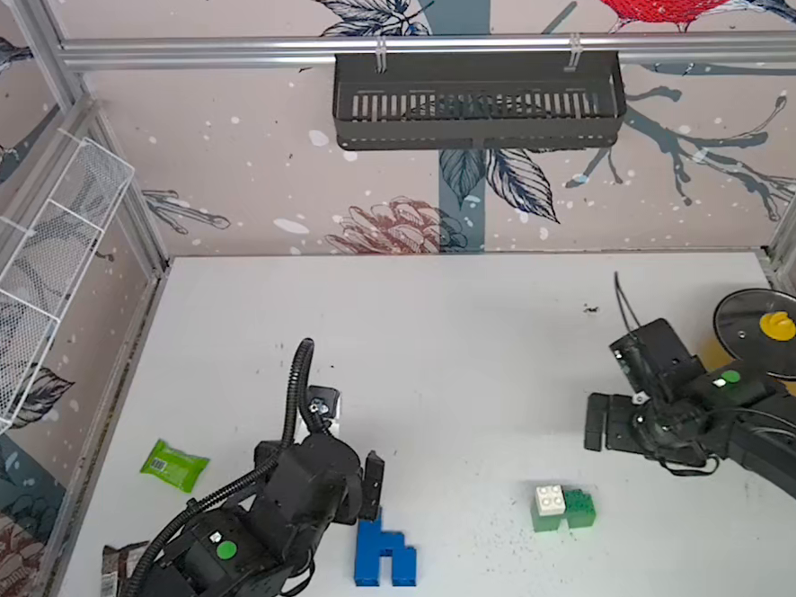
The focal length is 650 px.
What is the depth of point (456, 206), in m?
1.204
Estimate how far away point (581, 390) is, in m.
1.044
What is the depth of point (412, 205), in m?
1.195
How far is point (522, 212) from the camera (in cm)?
121.0
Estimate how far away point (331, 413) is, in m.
0.666
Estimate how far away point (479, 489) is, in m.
0.942
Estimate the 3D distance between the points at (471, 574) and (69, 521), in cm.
59.9
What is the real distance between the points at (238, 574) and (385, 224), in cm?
80.4
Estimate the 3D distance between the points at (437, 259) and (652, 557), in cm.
67.1
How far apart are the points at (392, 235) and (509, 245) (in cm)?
22.8
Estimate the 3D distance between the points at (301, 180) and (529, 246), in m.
0.445
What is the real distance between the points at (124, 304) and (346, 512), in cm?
72.1
